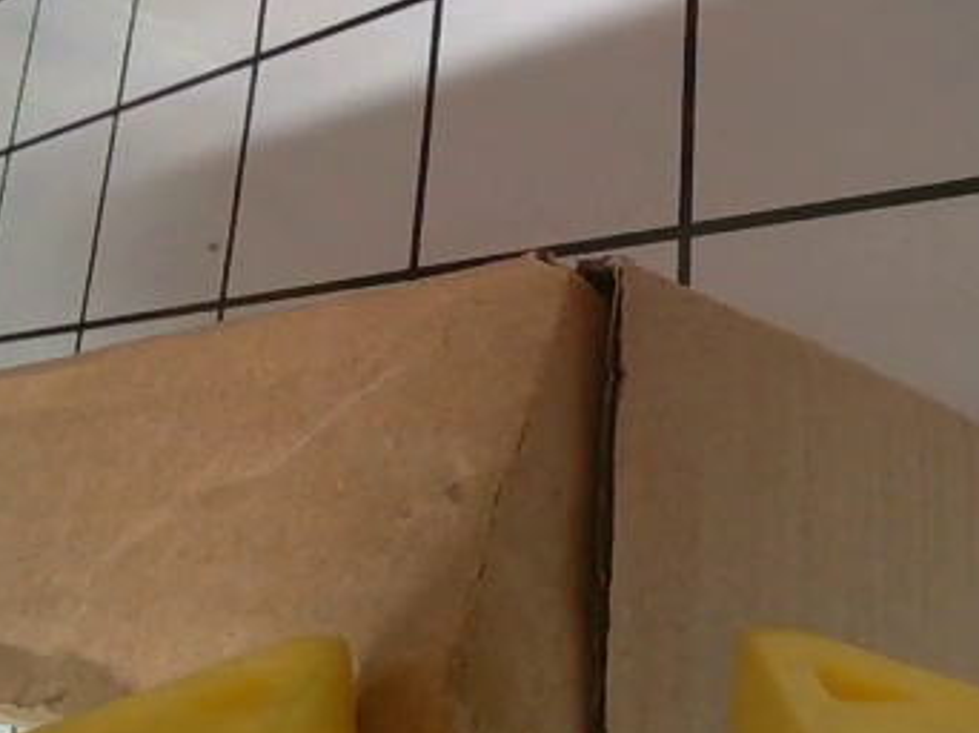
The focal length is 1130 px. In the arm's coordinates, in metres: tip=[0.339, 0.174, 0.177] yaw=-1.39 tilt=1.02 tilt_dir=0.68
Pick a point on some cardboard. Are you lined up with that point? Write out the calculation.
Cardboard: pixel (531, 479)
Spot straight below the gripper: (545, 695)
Gap right in the picture ≈ 0.000 m
Gap up in the picture ≈ 0.018 m
Picture right, in the arm's axes = (cos(yaw), sin(yaw)) = (cos(-1.39), sin(-1.39)) = (0.180, -0.984)
Picture up, in the arm's axes = (-sin(yaw), cos(yaw)) = (0.984, 0.180)
Move = gap right · picture right + gap up · picture up = 0.000 · (0.180, -0.984) + 0.018 · (0.984, 0.180) = (0.018, 0.003) m
New position = tip + move = (0.339, 0.174) + (0.018, 0.003) = (0.357, 0.177) m
Distance to move = √(0.018² + 0.003²) = 0.018 m
Lined up (within 0.02 m)? 0.018 < 0.02, so yes
